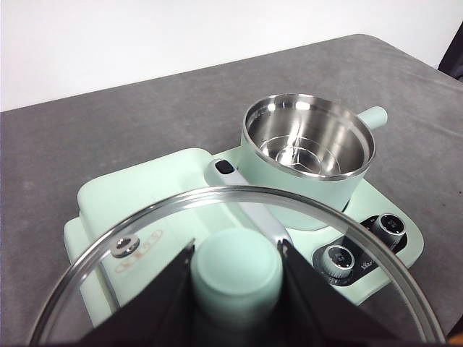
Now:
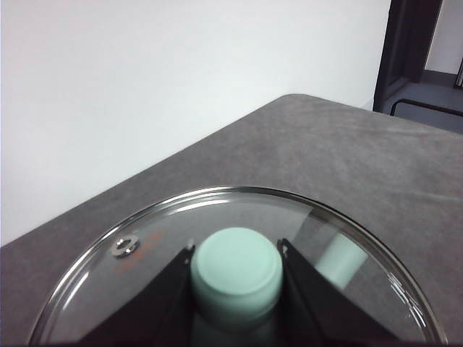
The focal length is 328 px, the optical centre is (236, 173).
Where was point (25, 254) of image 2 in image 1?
[155, 90]
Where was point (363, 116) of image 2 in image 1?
[419, 67]
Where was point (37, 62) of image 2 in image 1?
out of view
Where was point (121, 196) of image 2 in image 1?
[218, 73]
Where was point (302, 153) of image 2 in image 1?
[358, 80]
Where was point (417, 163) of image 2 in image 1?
[446, 108]
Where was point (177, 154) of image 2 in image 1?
[261, 56]
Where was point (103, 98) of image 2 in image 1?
out of view
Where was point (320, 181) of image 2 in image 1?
[366, 101]
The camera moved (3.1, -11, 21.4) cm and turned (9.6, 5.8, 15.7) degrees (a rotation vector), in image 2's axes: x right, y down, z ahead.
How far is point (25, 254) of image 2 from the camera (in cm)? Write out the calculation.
Same point in image 1: (155, 90)
Lens distortion: small
Corrected for the turn = (155, 90) rotated by (-9.6, -5.8, -15.7) degrees = (109, 174)
Disparity in x = 109 - 25 = 84 px
Pixels from centre = 109 - 236 = -127 px
Depth = (focal length * move right - pixels from centre * move ahead) / disparity = (328 * 3.1 - (-127) * 21.4) / 84 = (1016.8 - (-2717.8)) / 84 = 3734.6 / 84 = 44.5 cm
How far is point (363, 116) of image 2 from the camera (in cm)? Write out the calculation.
Same point in image 1: (419, 67)
Lens distortion: small
Corrected for the turn = (419, 67) rotated by (-9.6, -5.8, -15.7) degrees = (346, 91)
Disparity in y = 91 - 116 = -25 px
Pixels from centre = 91 - 173 = -82 px
Depth = (focal length * move down - pixels from centre * move ahead) / disparity = (328 * (-11) - (-82) * 21.4) / (-25) = (-3608 - (-1754.8)) / (-25) = -1853.2 / (-25) = 74.1 cm
